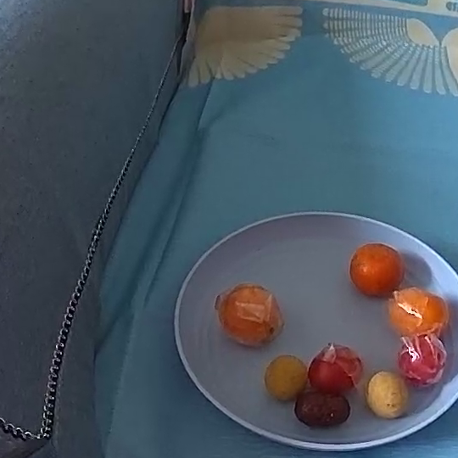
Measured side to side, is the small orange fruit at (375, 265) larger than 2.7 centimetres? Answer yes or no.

yes

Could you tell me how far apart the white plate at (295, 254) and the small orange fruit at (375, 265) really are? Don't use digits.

six centimetres

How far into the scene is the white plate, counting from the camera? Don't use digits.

forty-five centimetres

